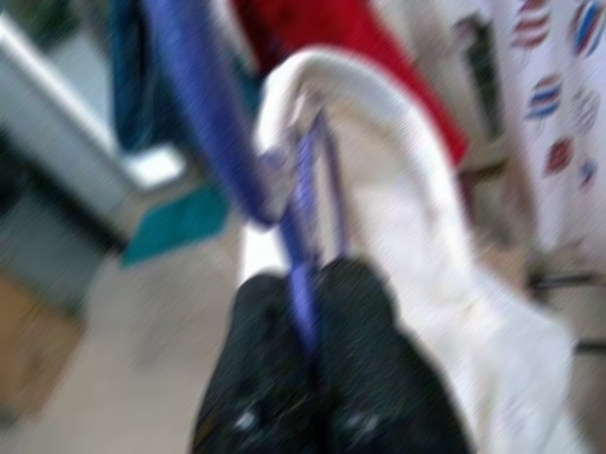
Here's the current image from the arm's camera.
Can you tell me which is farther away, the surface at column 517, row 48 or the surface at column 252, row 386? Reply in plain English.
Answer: Between the surface at column 517, row 48 and the surface at column 252, row 386, the one lying at greater depth is the surface at column 517, row 48.
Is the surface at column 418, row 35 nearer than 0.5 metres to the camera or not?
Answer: No.
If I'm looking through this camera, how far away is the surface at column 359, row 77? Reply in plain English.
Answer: The distance from the camera to the surface at column 359, row 77 is 0.168 metres.
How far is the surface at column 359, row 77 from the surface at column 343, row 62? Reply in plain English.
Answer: The Euclidean distance from the surface at column 359, row 77 to the surface at column 343, row 62 measures 0.010 metres.
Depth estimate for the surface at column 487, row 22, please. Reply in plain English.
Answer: The camera depth at the surface at column 487, row 22 is 0.634 metres.
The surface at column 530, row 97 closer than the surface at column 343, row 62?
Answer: No.
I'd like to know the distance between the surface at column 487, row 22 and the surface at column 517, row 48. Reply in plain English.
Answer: The straight-line distance between the surface at column 487, row 22 and the surface at column 517, row 48 is 0.062 metres.
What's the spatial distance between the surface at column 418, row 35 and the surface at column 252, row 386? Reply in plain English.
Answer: Measured point to point, the surface at column 418, row 35 and the surface at column 252, row 386 are 1.109 metres apart.
